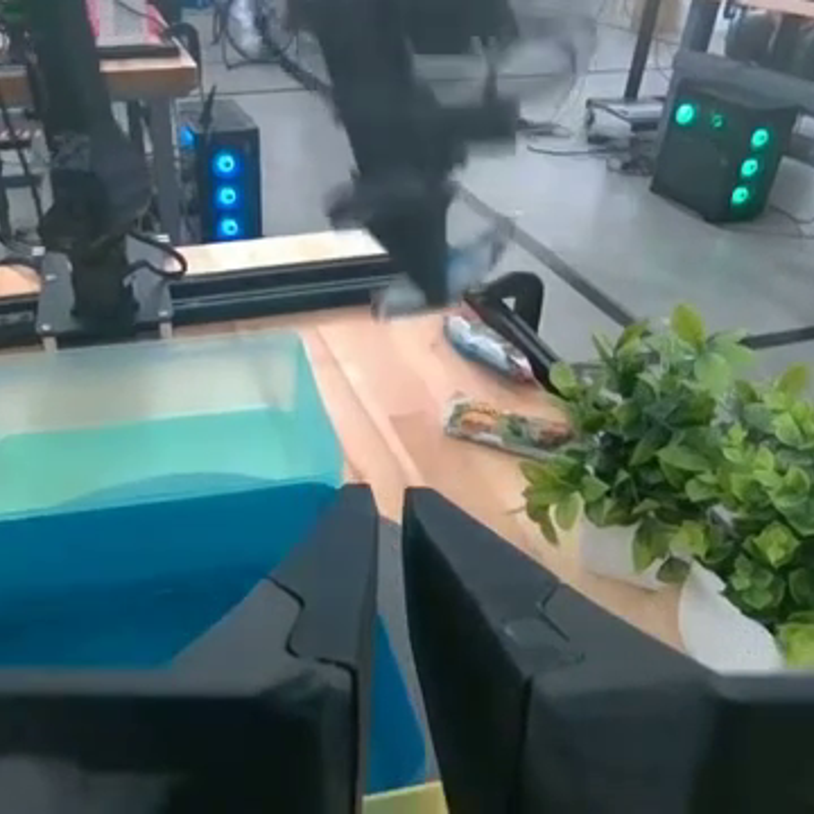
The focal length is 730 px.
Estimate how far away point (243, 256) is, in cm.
84.1
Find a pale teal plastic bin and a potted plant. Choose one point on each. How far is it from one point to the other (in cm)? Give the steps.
Pale teal plastic bin: pixel (132, 421), depth ≈ 59.4 cm
Potted plant: pixel (645, 396), depth ≈ 40.3 cm
Difference in the image plane ≈ 33.3 cm
Depth difference = 59.4 − 40.3 = 19.1 cm
Straight-line distance = √(difference in the image plane² + depth difference²) = √(33.3² + 19.1²) = 38.4 cm
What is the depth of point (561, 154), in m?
4.034
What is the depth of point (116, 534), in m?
0.422
